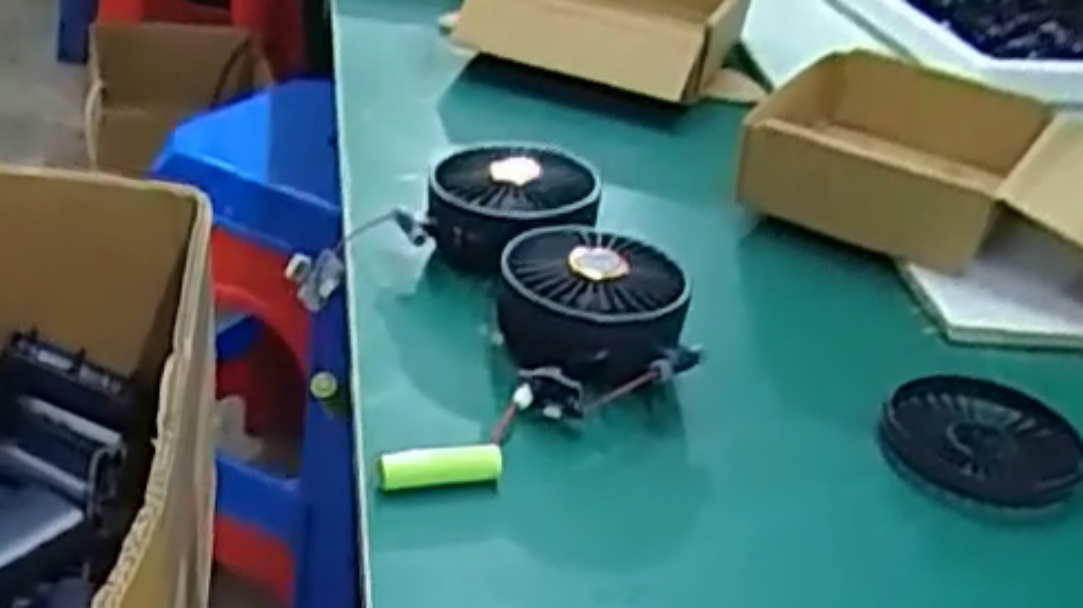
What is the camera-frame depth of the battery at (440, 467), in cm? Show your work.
Edge pixels: (379, 473), (502, 460)
True span across the view ≈ 5.0 cm
Span in pixels = √((502 − 379)² + (473 − 460)²) = 124 px
Focal length ≈ 1390 px
Depth = focal length × true span / span in pixels = 1390 × 5.0 / 124 = 56.0 cm
